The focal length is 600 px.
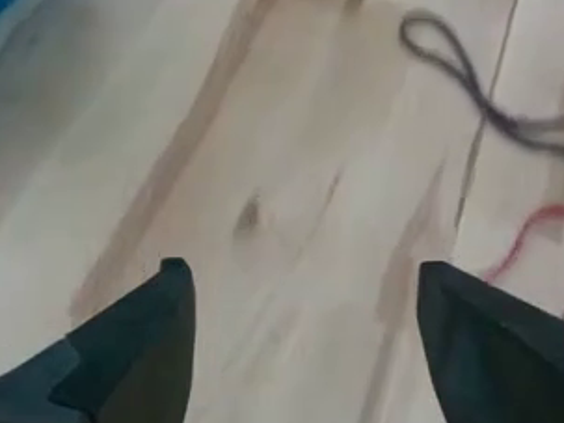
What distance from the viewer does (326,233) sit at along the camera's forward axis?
0.835ft

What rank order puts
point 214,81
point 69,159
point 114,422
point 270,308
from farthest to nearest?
point 214,81
point 69,159
point 270,308
point 114,422

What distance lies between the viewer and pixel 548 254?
0.854 ft

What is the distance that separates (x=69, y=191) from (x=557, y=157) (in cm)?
22.1

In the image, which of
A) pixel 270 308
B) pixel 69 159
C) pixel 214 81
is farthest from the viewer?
pixel 214 81

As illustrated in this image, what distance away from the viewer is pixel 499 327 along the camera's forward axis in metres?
0.080

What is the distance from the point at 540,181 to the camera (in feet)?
0.909

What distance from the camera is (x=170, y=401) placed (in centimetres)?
8.5

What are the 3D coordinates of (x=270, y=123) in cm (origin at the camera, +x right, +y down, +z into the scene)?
(-0.5, -4.1, 27.8)

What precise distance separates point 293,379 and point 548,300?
109 millimetres

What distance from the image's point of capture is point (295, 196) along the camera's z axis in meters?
0.261

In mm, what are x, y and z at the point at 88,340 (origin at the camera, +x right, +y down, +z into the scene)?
(-24, 16, 74)

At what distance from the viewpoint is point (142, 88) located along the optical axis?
281mm

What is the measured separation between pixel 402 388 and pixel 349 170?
9.5 centimetres

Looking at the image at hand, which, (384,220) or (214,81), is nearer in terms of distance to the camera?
(384,220)

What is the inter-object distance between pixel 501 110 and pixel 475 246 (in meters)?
0.077

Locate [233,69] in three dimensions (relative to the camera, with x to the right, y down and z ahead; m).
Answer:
(-0.024, -0.069, 0.292)

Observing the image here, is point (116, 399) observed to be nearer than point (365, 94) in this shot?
Yes

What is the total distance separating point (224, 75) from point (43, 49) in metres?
0.090

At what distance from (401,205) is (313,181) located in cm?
3.9

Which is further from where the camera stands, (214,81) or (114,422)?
(214,81)

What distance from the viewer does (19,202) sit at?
248 millimetres

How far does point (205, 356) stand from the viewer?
0.226m
